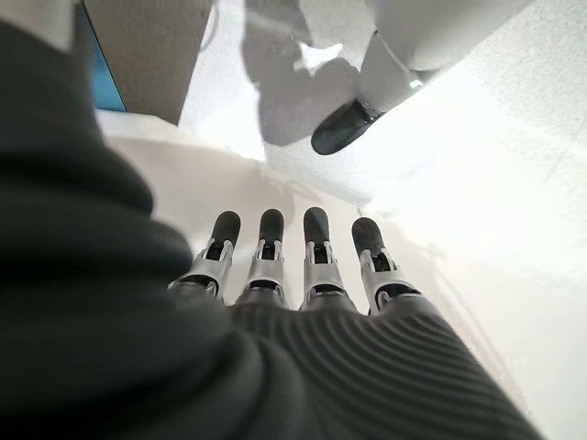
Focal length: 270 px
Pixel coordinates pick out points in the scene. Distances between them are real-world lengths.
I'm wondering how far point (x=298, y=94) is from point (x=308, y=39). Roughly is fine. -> 92 millimeters
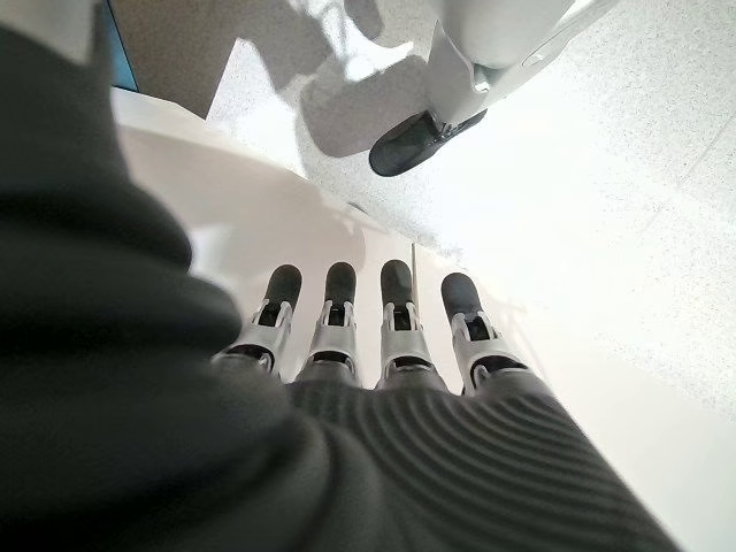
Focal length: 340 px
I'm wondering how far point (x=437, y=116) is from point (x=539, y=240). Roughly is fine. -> 248 millimeters
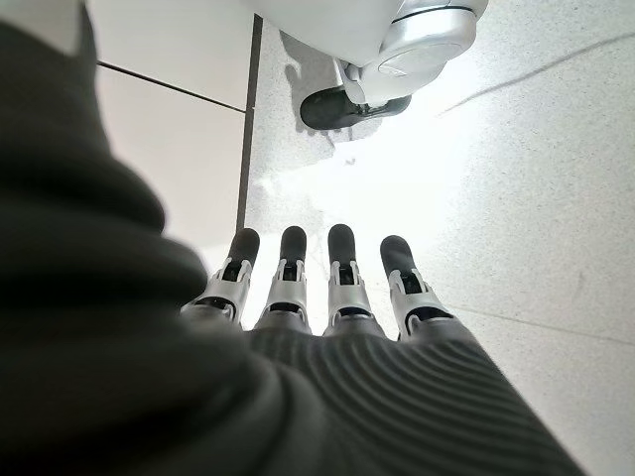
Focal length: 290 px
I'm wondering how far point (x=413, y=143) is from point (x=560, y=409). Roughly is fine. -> 588 millimeters
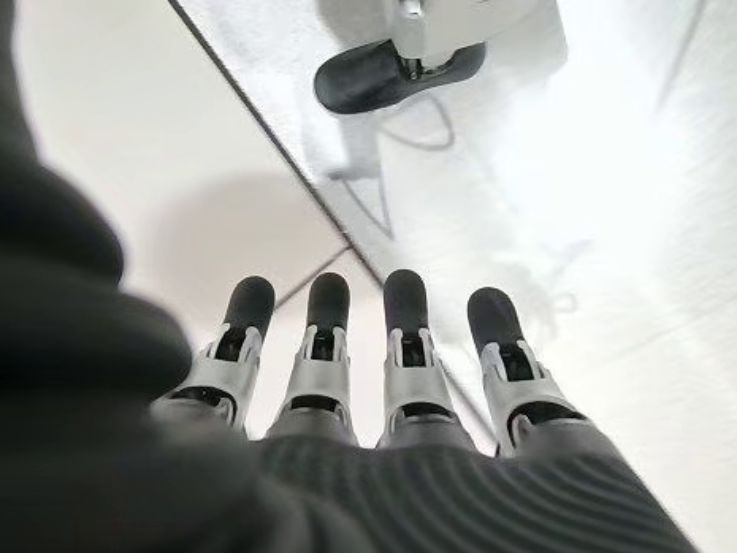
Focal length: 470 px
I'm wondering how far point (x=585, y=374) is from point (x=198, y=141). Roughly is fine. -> 492 millimeters
